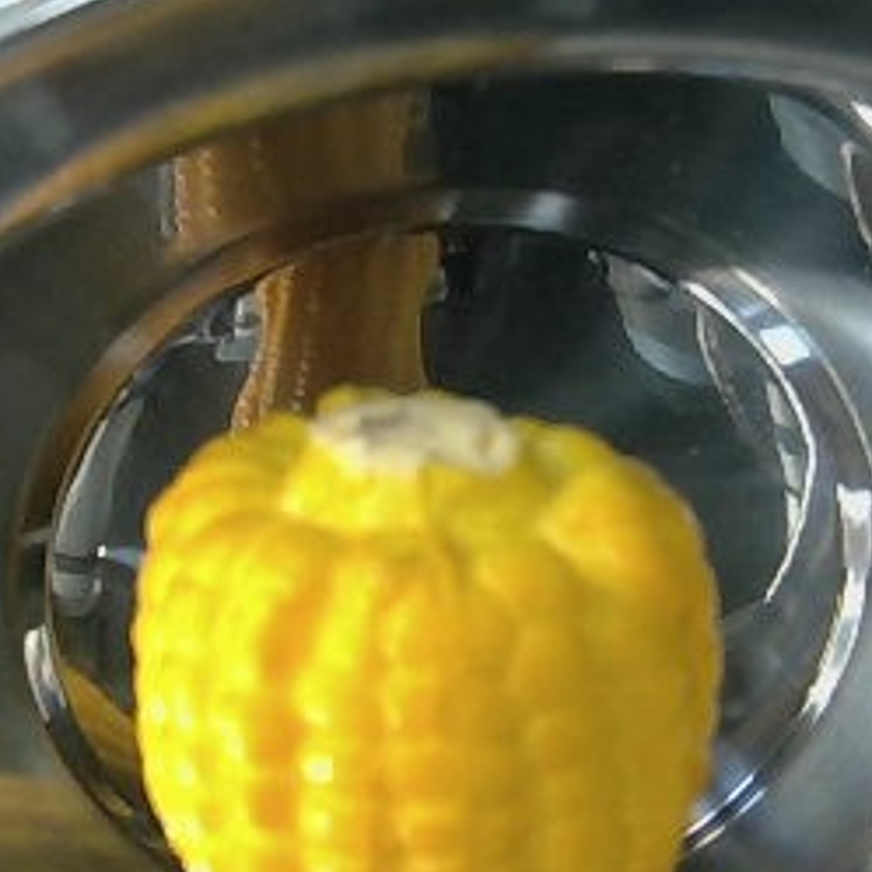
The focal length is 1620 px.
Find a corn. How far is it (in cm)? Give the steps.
Location: (428, 625)
Endpoints: (152, 801), (691, 801)
Apparent size = 691 - 152 = 539 px
Real size ≈ 4.5 cm
Distance = focal length * real size / apparent size = 1620 * 4.5 / 539 = 13.5 cm
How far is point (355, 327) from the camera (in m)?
0.240
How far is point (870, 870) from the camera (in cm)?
26.1
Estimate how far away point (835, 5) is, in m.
0.132
